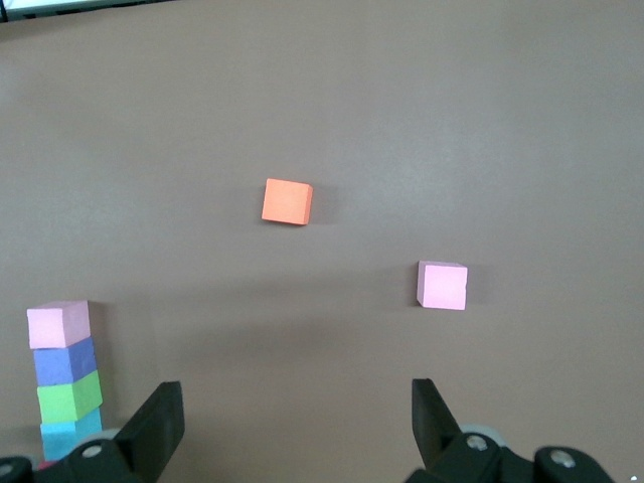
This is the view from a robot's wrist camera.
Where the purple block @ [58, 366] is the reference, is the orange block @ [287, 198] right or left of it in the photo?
right
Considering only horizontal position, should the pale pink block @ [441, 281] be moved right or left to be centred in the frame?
left
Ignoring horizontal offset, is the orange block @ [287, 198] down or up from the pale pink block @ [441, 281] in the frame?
up
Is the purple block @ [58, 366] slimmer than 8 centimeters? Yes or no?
Yes.
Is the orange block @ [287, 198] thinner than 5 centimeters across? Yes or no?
No.
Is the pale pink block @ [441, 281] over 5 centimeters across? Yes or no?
Yes.
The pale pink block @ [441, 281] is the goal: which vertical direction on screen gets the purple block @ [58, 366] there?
up
